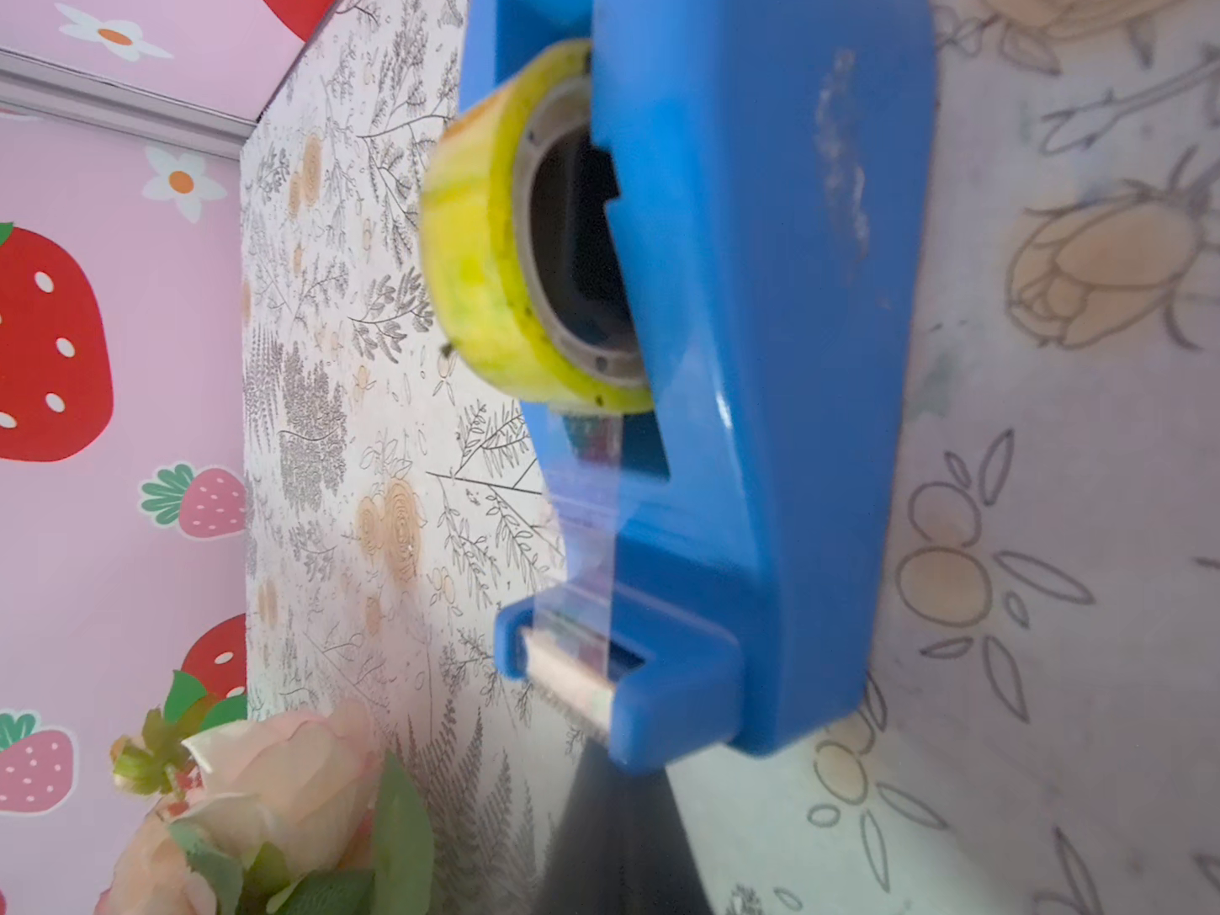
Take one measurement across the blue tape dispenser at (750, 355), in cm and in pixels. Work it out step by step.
Physical size ≈ 6.5 cm
Endpoints: (461, 355), (907, 355)
Size in pixels = 907 − 461 = 446 px
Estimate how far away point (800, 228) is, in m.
0.068
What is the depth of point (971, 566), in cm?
8.3
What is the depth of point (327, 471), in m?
0.325
